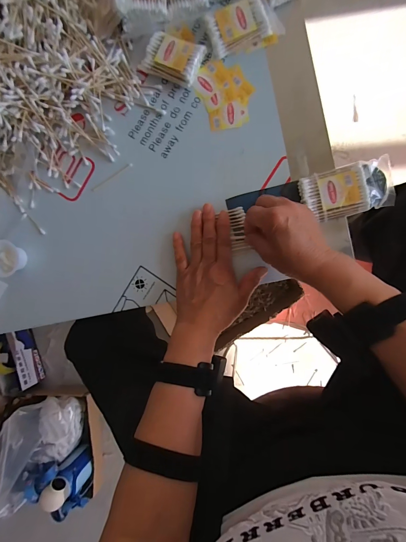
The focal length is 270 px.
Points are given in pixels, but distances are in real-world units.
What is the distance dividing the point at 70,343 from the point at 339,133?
2.798 ft

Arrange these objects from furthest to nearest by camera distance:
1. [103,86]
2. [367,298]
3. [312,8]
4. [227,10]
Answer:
[312,8], [103,86], [227,10], [367,298]

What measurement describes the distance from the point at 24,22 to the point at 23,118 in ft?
0.364

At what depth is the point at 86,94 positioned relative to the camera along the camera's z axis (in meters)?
0.381

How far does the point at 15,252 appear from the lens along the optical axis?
41.0 centimetres

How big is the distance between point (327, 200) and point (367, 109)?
0.633m

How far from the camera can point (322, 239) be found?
1.004ft

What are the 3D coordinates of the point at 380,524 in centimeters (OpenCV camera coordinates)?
(9.6, 13.7, 14.8)

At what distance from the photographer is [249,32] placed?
34.9 centimetres

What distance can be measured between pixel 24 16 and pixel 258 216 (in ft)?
1.265

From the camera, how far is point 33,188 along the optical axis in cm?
41.1

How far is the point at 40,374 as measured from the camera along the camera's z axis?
0.922 m

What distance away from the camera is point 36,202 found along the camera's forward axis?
42.0cm

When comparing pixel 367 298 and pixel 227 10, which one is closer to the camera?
pixel 367 298

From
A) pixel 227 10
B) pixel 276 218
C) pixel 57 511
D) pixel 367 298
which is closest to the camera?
pixel 367 298

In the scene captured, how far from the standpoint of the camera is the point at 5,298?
430 mm

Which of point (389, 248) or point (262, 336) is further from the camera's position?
point (262, 336)

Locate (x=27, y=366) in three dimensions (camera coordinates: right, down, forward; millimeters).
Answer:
(-565, 307, 882)

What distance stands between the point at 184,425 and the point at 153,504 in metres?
0.067

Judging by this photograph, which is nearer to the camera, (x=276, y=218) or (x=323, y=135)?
(x=276, y=218)

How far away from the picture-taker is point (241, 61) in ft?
1.233

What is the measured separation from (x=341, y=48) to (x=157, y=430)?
3.403 feet

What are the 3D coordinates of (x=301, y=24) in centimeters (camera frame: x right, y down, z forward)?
(12.9, -32.1, 35.8)
